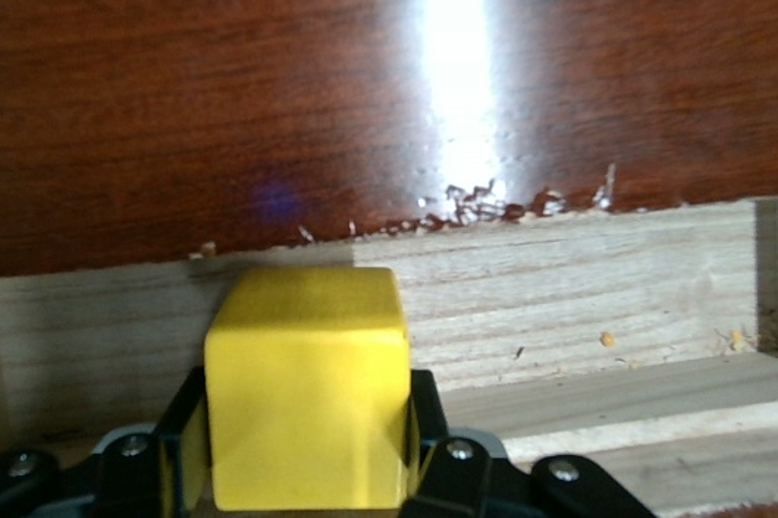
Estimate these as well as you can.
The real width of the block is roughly 5 cm.
